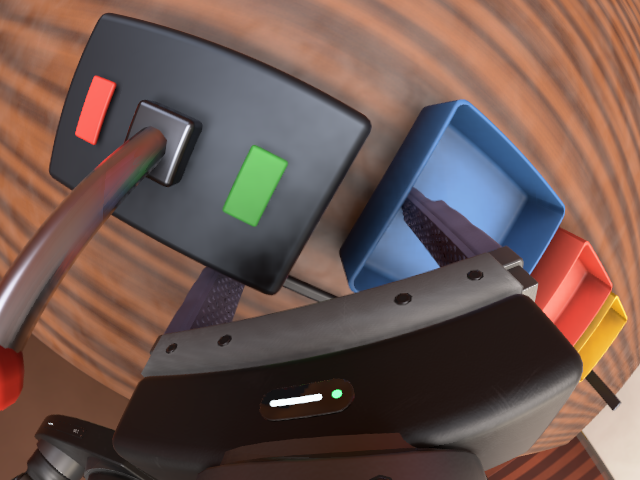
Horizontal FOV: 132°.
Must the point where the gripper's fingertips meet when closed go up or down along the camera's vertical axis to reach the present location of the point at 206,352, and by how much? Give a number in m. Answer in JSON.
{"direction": "down", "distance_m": 0.040}

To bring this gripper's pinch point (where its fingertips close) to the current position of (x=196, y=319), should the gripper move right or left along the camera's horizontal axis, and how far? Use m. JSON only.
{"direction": "left", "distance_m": 0.055}

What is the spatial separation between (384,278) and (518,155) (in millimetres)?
131

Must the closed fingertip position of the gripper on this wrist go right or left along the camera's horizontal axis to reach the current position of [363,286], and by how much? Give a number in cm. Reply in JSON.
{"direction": "right", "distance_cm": 2.6}

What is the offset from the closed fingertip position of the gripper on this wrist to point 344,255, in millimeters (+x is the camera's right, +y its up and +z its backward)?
(15, -18, 1)

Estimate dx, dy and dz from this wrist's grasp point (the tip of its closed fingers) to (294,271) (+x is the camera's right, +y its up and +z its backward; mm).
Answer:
(-21, -32, -24)

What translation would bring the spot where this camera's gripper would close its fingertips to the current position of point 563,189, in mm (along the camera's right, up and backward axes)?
(241, 42, -12)

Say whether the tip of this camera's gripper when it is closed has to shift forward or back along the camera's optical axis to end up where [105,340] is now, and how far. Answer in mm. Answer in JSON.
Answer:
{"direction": "forward", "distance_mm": 43}

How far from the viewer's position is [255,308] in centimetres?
21.9

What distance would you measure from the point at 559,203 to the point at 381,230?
0.145 m

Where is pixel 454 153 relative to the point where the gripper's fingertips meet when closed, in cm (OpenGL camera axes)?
(9.7, 5.6, 0.5)

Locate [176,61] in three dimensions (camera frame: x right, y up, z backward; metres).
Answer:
(-0.063, 0.078, -0.092)

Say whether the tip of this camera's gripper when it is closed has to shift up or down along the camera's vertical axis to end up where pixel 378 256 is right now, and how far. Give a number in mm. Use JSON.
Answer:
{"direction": "down", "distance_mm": 20}

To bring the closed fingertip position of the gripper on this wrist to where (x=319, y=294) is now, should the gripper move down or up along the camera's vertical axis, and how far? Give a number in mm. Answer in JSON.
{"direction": "down", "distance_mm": 49}

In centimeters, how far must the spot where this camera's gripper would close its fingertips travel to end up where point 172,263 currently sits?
12.4

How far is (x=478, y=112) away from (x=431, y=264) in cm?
12.5

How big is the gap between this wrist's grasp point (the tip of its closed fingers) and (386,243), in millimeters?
52

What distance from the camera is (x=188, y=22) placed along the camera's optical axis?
0.137m

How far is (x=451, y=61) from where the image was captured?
15.8 cm

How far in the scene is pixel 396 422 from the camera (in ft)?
0.125
